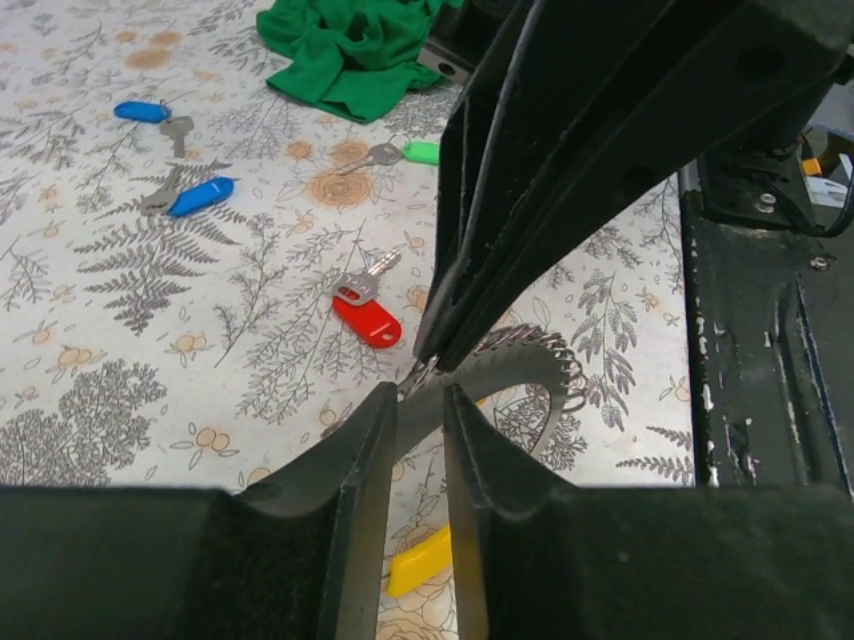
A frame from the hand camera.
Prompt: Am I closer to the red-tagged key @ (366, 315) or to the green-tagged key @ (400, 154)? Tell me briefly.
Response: The red-tagged key, it's closer.

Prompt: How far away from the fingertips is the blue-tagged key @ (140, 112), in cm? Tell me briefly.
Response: Something like 39.1 cm.

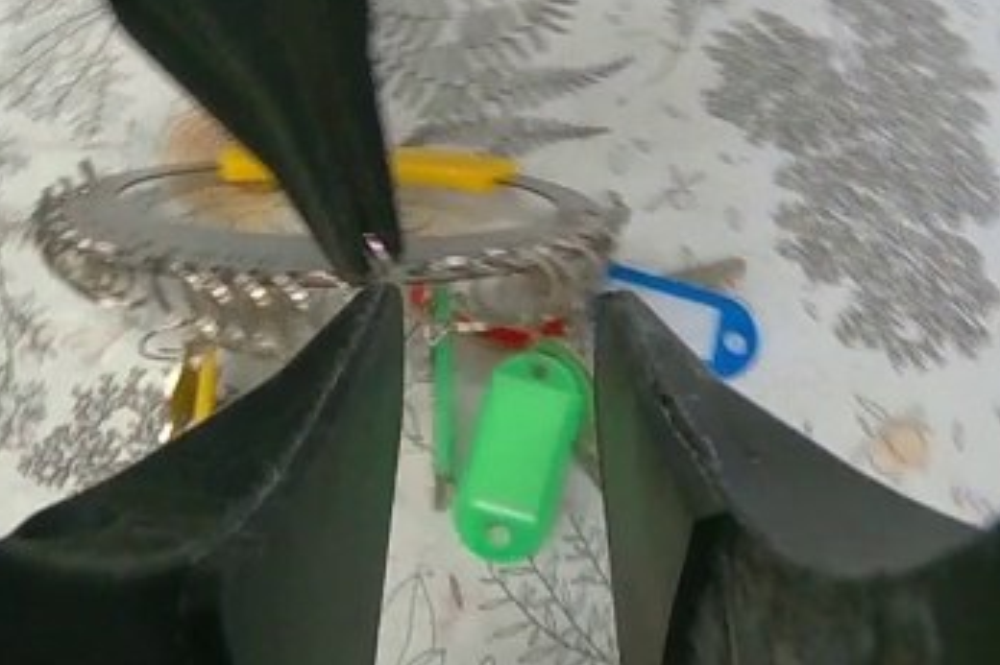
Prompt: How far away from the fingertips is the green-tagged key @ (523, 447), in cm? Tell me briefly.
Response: Something like 11.1 cm.

